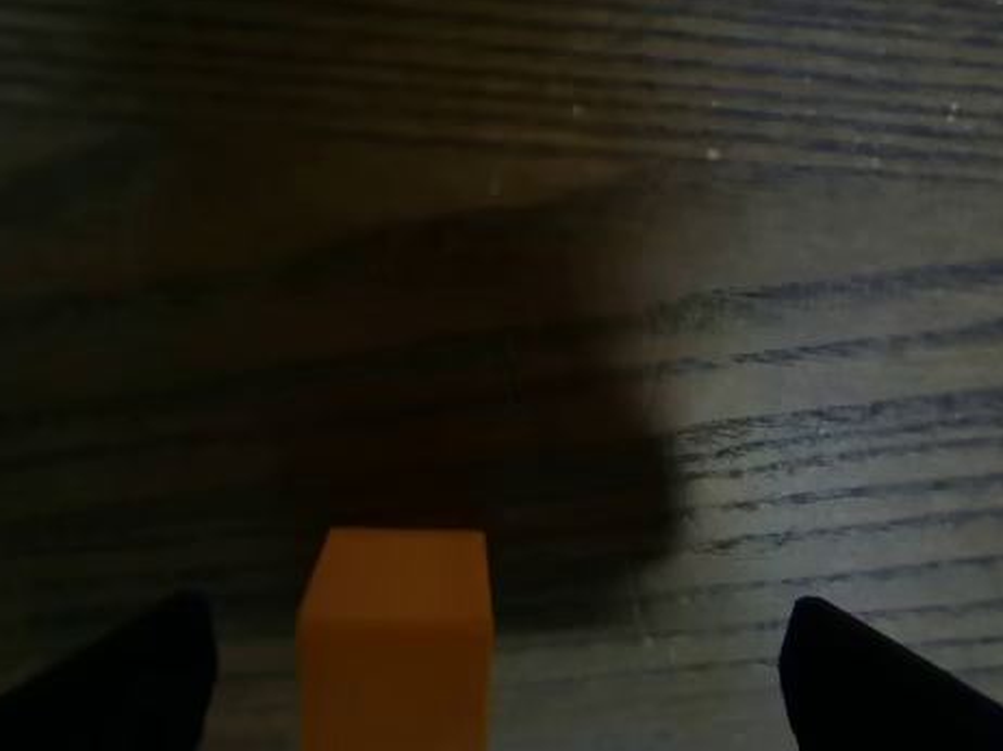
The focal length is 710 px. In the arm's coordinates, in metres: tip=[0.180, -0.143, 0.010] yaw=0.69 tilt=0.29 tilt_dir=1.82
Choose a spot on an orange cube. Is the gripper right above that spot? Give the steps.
Orange cube: pixel (398, 641)
Spot straight below the gripper: (490, 639)
Offset right in the image ≈ -0.011 m
Offset up in the image ≈ 0.007 m
Image right, in the arm's axes = (cos(yaw), sin(yaw)) = (cos(0.69), sin(0.69)) = (0.771, 0.637)
Image up, in the arm's axes = (-sin(yaw), cos(yaw)) = (-0.637, 0.771)
Move = offset right × image right + offset up × image up = -0.011 × (0.771, 0.637) + 0.007 × (-0.637, 0.771) = (-0.013, -0.002) m
Target = tip + move = (0.180, -0.143) + (-0.013, -0.002) = (0.167, -0.145) m
Distance to move = √((-0.013)² + (-0.002)²) = 0.013 m
Lined up (within 0.02 m)? 0.013 < 0.02, so yes
